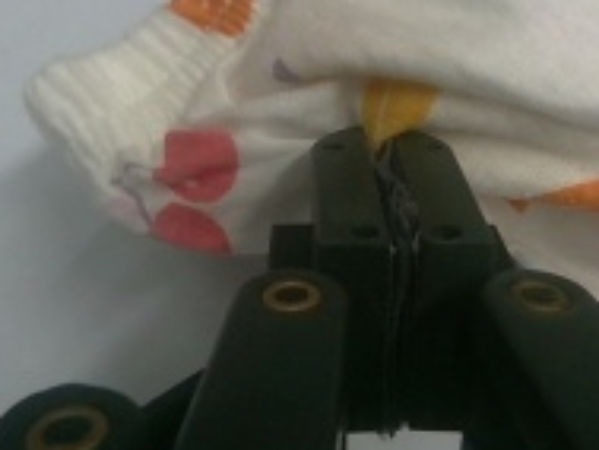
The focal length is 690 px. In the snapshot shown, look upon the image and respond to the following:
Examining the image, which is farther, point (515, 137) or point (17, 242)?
point (17, 242)

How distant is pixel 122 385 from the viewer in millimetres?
127

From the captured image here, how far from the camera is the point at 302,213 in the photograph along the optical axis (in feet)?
0.366

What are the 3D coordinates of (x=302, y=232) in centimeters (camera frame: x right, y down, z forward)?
(0.0, 0.1, 9.1)

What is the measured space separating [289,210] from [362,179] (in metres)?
0.023

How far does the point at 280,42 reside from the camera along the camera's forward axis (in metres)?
0.107

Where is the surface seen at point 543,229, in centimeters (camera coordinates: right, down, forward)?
(4.2, 0.1, 11.8)

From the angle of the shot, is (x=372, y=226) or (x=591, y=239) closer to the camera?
(x=372, y=226)

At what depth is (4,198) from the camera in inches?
5.48

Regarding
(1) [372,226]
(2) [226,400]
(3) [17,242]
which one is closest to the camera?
(2) [226,400]

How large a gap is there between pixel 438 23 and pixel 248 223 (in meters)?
0.043

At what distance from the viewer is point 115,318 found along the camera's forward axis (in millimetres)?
131

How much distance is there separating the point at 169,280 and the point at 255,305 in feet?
0.218

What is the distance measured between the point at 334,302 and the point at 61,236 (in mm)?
82

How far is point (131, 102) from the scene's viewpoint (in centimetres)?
11.2

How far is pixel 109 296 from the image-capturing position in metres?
0.133

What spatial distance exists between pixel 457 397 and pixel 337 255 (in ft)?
0.072

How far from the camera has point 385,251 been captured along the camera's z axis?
77 mm

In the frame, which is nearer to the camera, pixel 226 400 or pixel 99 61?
pixel 226 400

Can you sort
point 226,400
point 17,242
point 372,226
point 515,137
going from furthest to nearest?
point 17,242
point 515,137
point 372,226
point 226,400

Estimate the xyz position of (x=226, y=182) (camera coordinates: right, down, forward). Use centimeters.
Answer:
(-1.1, -0.7, 10.8)

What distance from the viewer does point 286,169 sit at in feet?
0.355

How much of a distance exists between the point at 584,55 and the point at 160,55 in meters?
0.067
